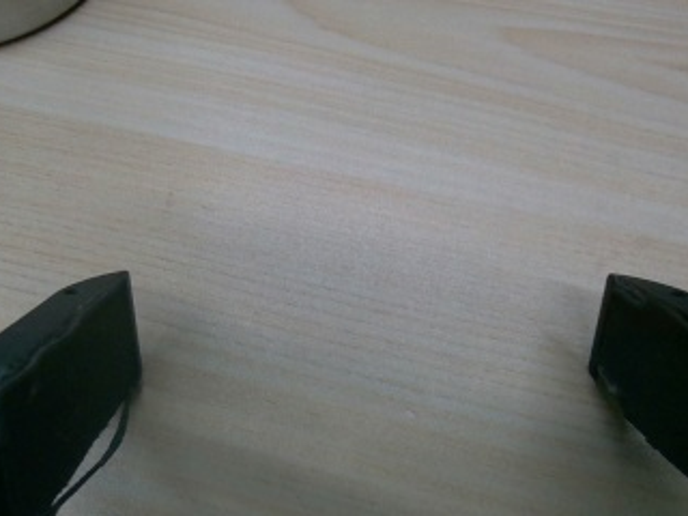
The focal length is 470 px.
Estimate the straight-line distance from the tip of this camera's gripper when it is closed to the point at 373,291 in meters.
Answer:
0.004

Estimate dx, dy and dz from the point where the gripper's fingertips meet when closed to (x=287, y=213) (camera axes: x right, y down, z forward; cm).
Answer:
(-1.8, -2.0, 0.6)

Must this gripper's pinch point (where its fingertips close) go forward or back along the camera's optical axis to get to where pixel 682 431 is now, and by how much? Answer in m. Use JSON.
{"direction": "back", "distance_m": 0.040}

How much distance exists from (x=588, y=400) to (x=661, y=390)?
0.090 ft

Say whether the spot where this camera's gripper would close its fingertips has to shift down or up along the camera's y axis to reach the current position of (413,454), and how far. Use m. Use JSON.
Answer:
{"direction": "down", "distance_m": 0.031}

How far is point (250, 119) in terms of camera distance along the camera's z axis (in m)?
0.133

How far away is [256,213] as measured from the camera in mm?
119

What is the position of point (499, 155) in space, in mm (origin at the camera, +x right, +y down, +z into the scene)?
(43, -28, 131)

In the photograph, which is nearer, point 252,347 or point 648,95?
point 252,347

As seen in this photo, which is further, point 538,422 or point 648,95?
point 648,95

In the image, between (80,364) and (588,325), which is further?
(588,325)

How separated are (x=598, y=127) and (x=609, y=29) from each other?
4.4cm

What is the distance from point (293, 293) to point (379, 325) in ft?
0.070

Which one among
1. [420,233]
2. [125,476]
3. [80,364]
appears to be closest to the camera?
[80,364]

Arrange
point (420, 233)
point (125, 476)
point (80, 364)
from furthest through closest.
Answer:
point (420, 233) → point (125, 476) → point (80, 364)

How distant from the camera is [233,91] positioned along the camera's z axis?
137mm

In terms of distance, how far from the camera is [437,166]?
128 millimetres

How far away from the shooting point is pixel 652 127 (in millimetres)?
137

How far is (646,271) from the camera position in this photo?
11.6 centimetres

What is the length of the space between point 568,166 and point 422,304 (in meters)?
0.059

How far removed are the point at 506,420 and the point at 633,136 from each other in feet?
0.298

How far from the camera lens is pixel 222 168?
0.125 metres

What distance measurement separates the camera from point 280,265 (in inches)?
4.43

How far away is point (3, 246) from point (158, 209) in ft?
0.127

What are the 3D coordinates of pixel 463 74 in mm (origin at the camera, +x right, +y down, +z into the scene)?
(36, -56, 144)

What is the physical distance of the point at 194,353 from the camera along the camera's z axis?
0.102m

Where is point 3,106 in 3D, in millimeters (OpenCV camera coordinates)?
(-101, -45, 132)
